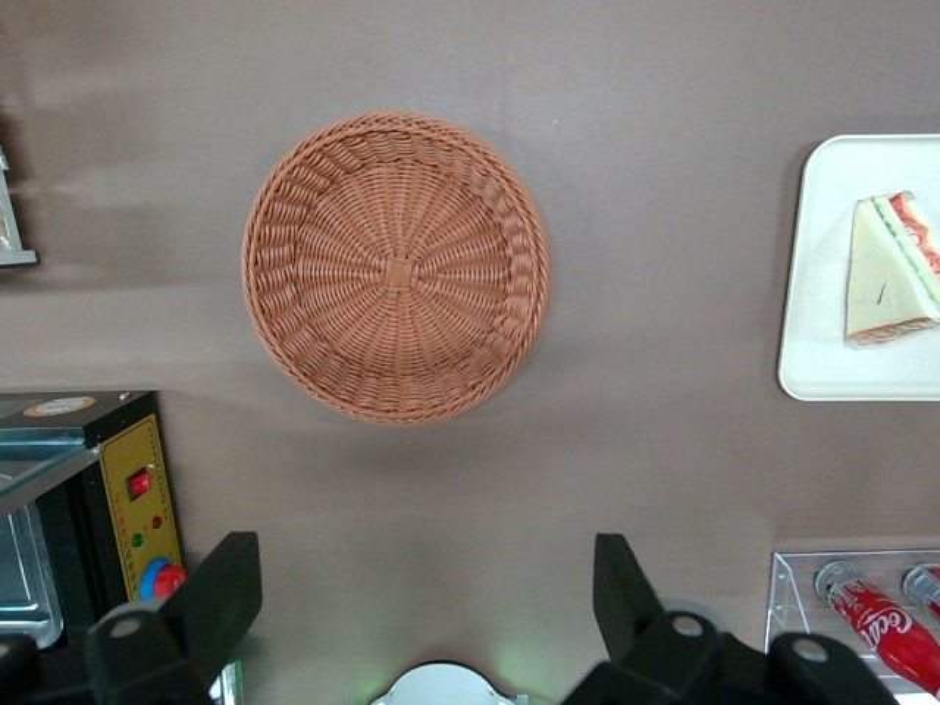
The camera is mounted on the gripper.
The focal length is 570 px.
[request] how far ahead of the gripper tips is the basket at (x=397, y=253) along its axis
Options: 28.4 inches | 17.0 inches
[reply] 17.0 inches
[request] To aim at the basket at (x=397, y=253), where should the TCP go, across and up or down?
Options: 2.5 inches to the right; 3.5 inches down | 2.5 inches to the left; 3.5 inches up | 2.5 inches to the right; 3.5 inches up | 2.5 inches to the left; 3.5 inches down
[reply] 2.5 inches to the left; 3.5 inches up
